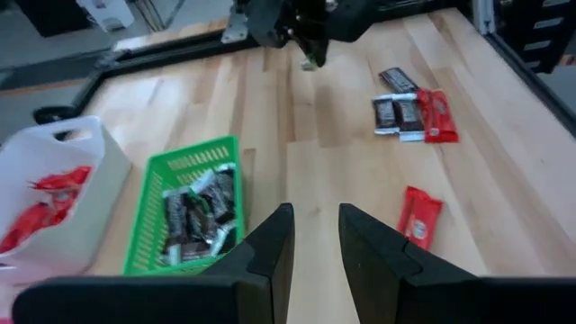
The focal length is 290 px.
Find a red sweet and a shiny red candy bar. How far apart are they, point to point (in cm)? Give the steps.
Red sweet: pixel (420, 208), depth ≈ 28.7 cm
Shiny red candy bar: pixel (441, 133), depth ≈ 34.1 cm
Difference across the image ≈ 9.3 cm
Depth difference = 34.1 - 28.7 = 5.4 cm
Total distance = √(difference across the image² + depth difference²) = √(9.3² + 5.4²) = 10.8 cm
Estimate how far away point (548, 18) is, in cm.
53.4
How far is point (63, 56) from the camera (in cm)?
318.0
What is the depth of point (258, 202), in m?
0.34
